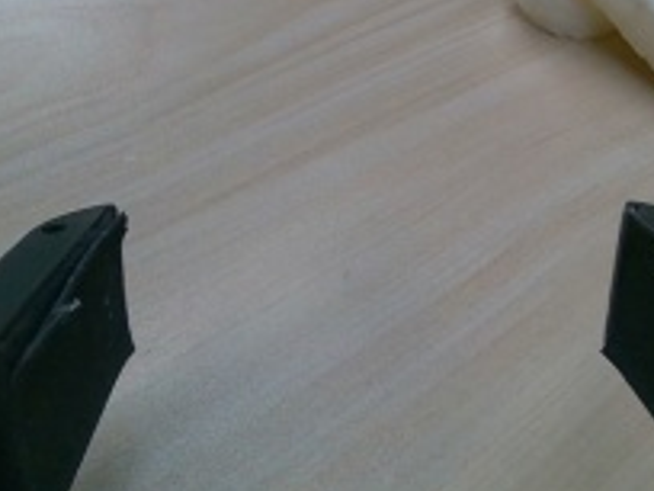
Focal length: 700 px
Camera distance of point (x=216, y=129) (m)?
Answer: Approximately 0.170 m
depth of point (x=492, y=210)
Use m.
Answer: Approximately 0.179 m
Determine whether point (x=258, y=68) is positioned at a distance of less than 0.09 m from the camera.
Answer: Nope
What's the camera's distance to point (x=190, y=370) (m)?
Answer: Approximately 0.137 m
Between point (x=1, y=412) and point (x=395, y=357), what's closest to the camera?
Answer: Point (x=1, y=412)
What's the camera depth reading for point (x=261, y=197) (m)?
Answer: Approximately 0.163 m
